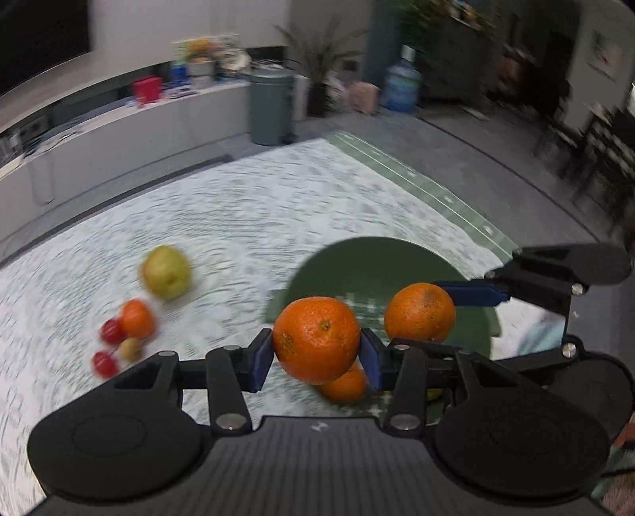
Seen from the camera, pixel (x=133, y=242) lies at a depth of 0.4 m.
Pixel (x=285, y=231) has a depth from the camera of 0.4 m.
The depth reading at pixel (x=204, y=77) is 1.3 m.
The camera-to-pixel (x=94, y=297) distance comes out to 0.3 m.
